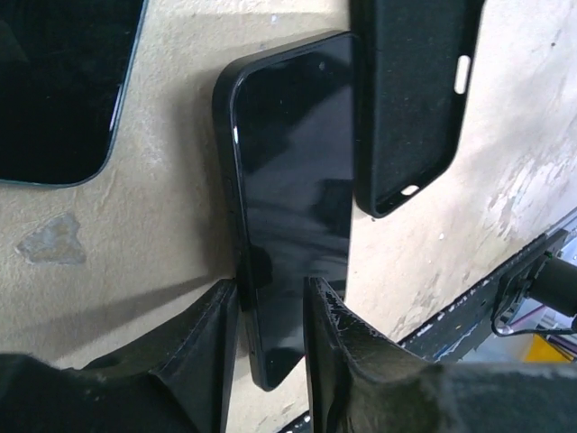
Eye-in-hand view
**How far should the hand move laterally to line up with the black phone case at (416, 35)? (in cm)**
Right: 6.1 centimetres.

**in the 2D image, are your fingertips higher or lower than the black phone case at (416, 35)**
Lower.

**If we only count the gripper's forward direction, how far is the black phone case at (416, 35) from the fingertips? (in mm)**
90 millimetres.

